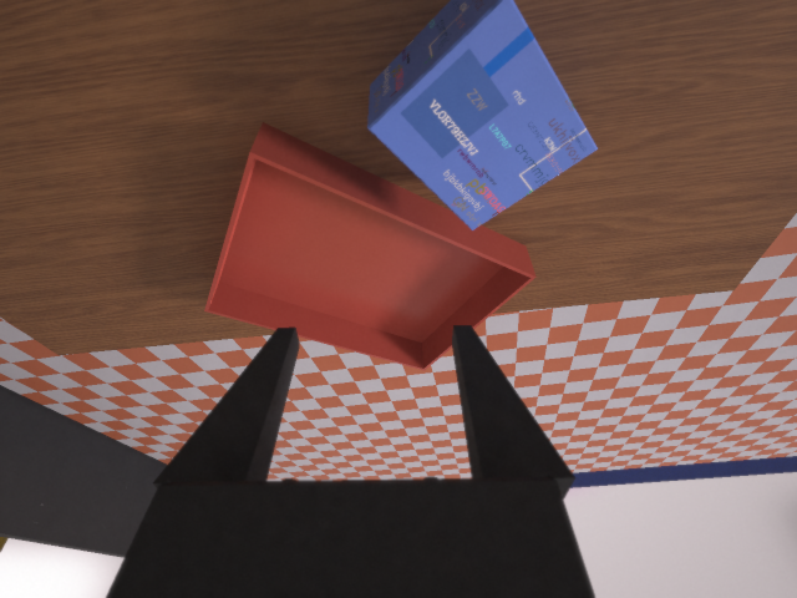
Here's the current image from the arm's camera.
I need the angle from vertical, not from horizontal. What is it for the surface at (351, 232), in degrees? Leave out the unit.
90
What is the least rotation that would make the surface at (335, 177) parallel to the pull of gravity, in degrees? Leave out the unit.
0
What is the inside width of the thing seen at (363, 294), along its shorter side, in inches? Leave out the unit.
5.0
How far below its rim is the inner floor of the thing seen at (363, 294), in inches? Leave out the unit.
1.0
